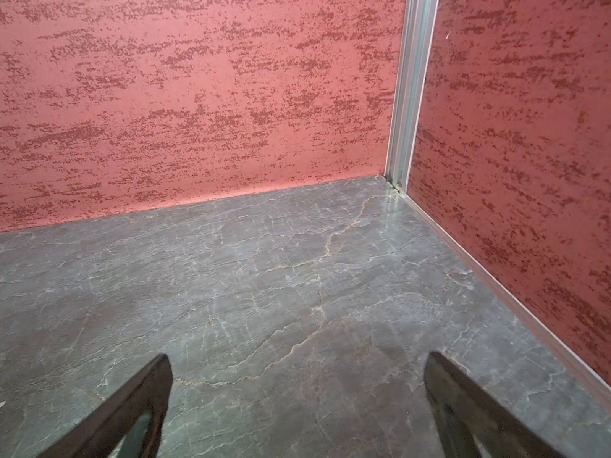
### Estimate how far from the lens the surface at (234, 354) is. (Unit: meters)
0.225 m

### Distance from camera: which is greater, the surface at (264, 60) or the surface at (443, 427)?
the surface at (264, 60)

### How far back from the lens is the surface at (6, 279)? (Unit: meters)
0.311 m

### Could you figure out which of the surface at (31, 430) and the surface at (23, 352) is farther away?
the surface at (23, 352)

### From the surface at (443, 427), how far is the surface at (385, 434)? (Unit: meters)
0.116 m

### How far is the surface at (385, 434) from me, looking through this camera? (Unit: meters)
0.180 m

